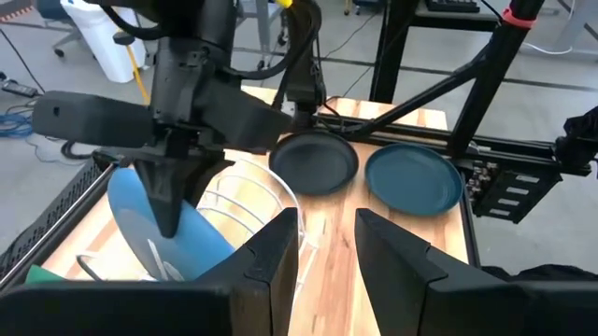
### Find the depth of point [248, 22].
The depth of point [248, 22] is 3407 millimetres.

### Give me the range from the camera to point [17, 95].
Point [17, 95] lies at roughly 2414 millimetres from the camera.

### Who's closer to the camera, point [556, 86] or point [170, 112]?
Of point [556, 86] and point [170, 112], the one in front from the camera's view is point [170, 112].

